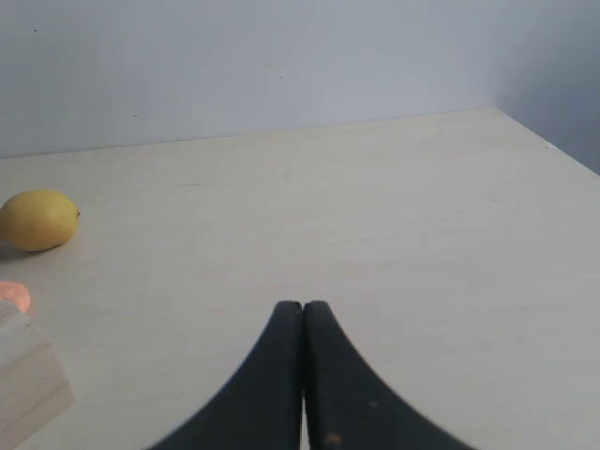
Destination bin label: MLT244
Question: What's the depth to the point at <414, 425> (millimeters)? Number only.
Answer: 66

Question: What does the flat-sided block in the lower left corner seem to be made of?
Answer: Light-coloured wood

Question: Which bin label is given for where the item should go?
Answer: The destination bin label is MLT244.

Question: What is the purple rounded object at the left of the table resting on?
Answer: The rounded object at the left is yellow, not purple, and it is resting on the table.

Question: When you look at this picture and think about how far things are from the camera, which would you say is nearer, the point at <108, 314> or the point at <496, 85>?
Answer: point at <108, 314>

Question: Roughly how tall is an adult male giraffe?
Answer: An adult male giraffe is roughly 5 to 5.5 metres tall.

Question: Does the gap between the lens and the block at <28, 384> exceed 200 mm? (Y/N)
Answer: Y

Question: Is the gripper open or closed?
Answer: It looks closed

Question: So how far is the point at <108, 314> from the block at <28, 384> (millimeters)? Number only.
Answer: 103

